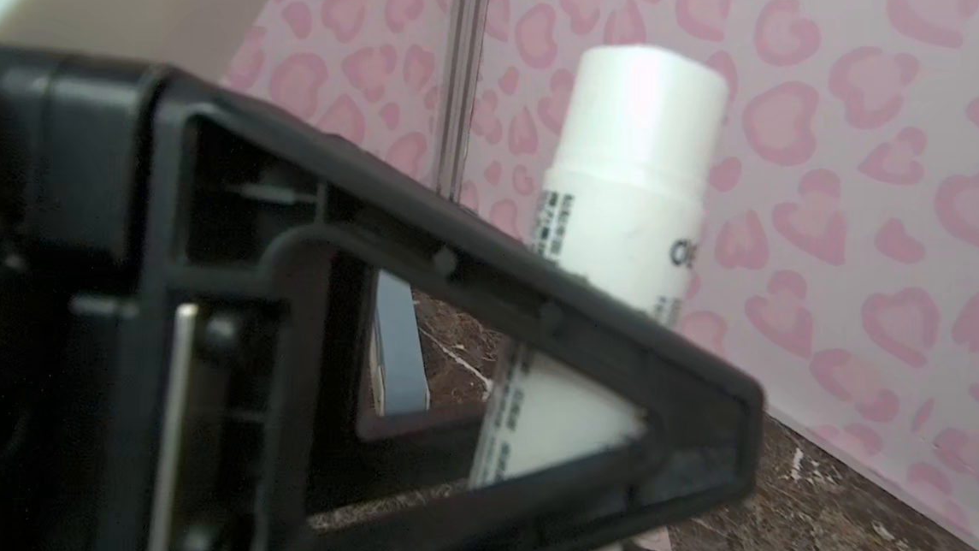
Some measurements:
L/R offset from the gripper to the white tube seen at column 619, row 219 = 1.9 cm right.
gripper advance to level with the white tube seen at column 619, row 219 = 0.8 cm.
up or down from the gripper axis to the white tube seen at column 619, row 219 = Up.
